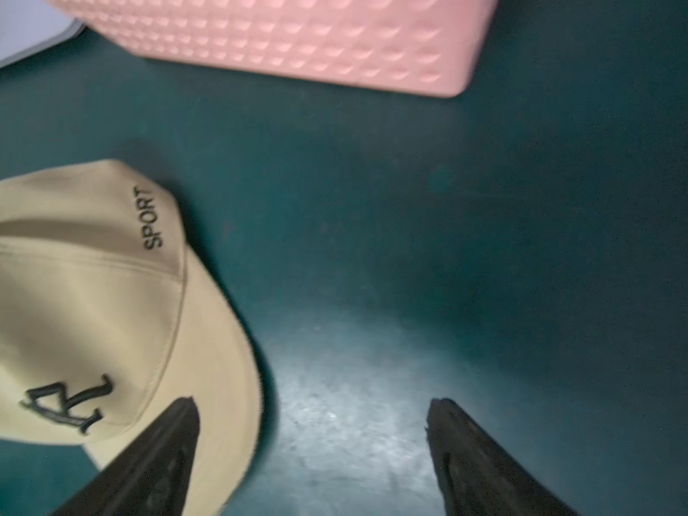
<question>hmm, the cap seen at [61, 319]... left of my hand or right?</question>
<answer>Left.</answer>
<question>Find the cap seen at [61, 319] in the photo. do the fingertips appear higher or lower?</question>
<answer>The fingertips are lower in the photo.</answer>
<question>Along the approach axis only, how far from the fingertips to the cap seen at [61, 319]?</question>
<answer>I'd say 2.7 in.</answer>
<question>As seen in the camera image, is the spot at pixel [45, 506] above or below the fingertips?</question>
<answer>The spot at pixel [45, 506] appears below the fingertips in the camera image.</answer>
